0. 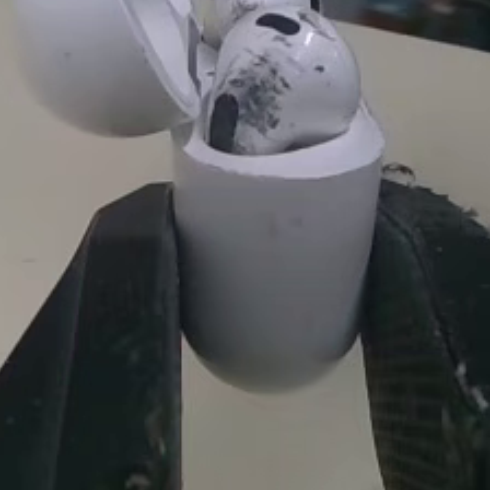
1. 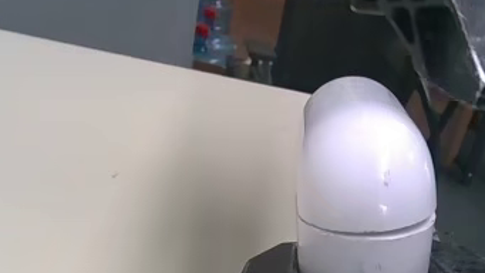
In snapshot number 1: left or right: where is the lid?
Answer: right
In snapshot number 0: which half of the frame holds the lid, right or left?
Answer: left
